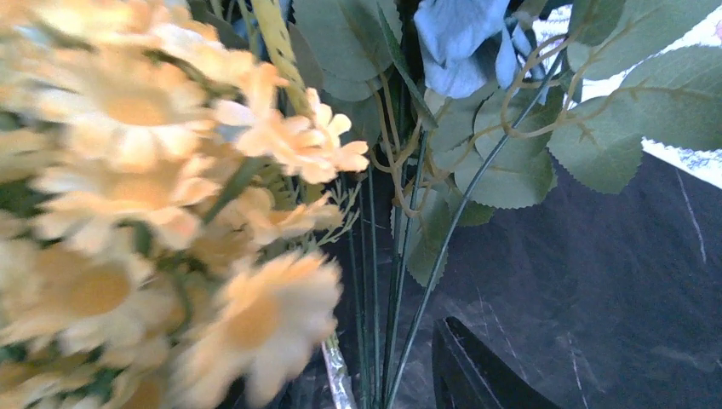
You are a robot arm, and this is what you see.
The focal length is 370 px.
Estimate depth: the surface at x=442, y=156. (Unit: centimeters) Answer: The depth is 16.8 cm.
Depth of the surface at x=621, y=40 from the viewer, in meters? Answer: 0.122 m, roughly.
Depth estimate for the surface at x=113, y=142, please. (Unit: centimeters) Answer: 6.8 cm or so.
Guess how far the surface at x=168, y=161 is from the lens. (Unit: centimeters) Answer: It's roughly 7.1 cm from the lens.
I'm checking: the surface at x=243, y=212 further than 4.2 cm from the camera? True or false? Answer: True.
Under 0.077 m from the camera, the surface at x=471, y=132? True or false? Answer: False.
